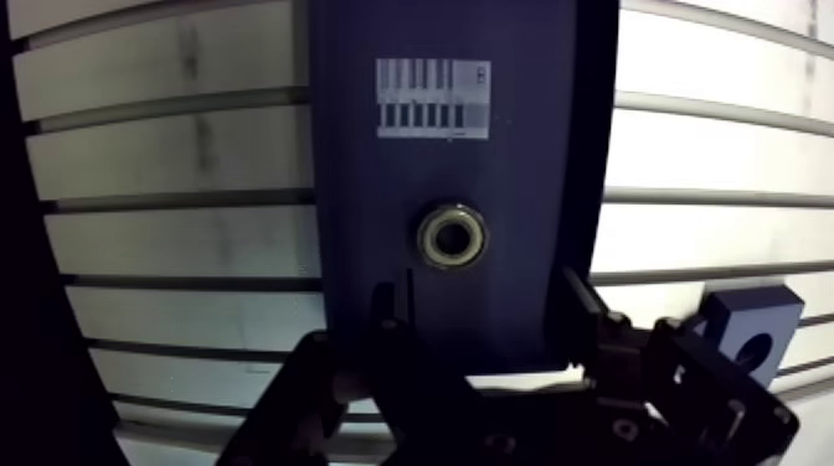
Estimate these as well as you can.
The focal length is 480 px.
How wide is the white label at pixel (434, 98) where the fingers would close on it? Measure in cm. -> Probably around 5.0 centimeters.
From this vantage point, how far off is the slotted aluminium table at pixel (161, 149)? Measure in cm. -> Its depth is about 21.9 centimeters.
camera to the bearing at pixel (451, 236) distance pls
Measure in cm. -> I'd say 22.6 centimeters.
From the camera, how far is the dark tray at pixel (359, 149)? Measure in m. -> About 0.213 meters.
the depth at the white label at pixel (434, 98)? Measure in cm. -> Approximately 20.4 centimeters.
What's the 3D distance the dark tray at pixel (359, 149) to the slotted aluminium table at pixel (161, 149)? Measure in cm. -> About 10.3 centimeters, straight-line.
